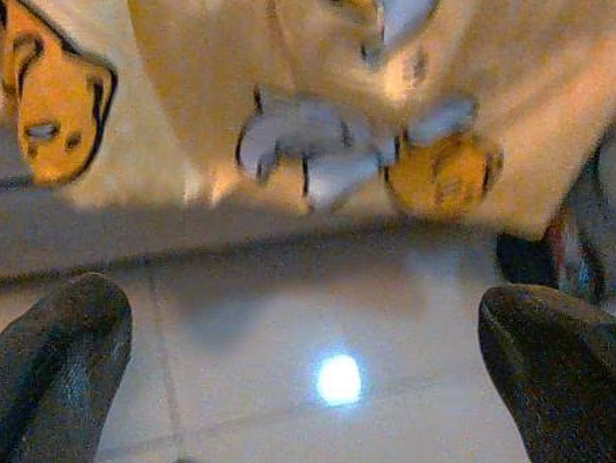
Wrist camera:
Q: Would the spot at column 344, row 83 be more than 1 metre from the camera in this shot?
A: no
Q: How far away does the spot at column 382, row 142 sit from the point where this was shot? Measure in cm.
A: 61.8 centimetres, roughly.
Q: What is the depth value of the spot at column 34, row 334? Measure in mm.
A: The depth is 71 millimetres.
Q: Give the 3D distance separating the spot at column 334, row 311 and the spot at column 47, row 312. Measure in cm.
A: That's roughly 76.3 centimetres.
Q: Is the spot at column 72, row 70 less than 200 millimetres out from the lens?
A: no
